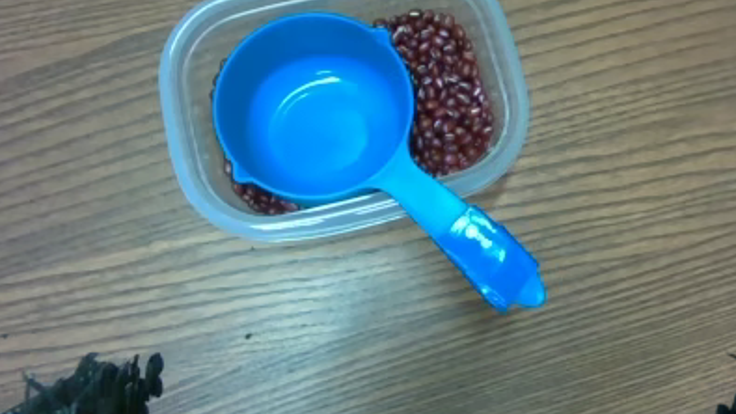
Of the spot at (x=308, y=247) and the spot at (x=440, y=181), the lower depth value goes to the spot at (x=440, y=181).
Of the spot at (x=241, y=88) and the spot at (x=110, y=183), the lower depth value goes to the spot at (x=241, y=88).
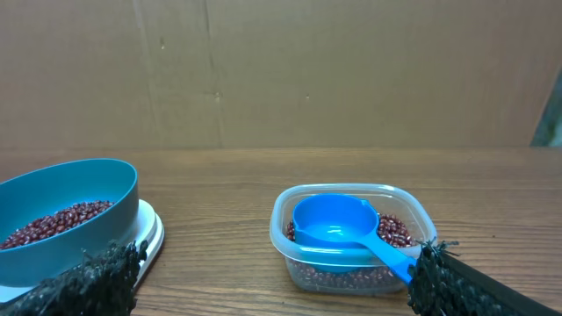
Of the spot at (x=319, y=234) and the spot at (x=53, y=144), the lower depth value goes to the spot at (x=319, y=234).
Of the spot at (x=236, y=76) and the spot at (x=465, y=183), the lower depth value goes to the spot at (x=465, y=183).
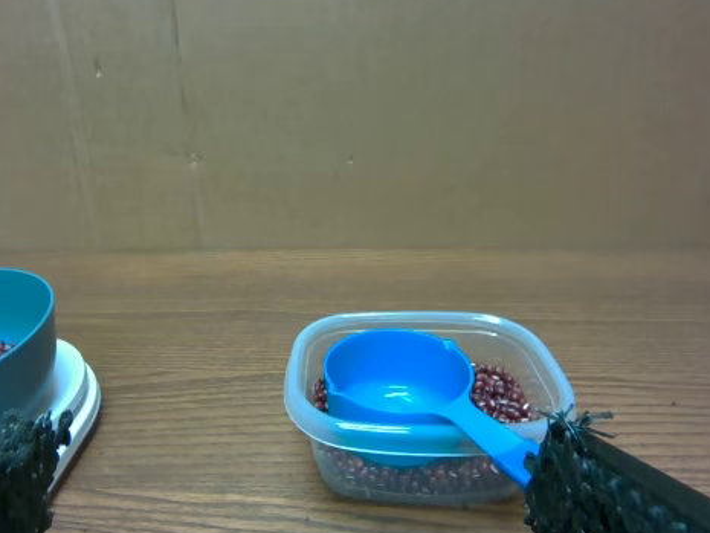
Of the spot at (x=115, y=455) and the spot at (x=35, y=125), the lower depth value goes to the spot at (x=115, y=455).
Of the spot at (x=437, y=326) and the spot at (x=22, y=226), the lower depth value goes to the spot at (x=437, y=326).
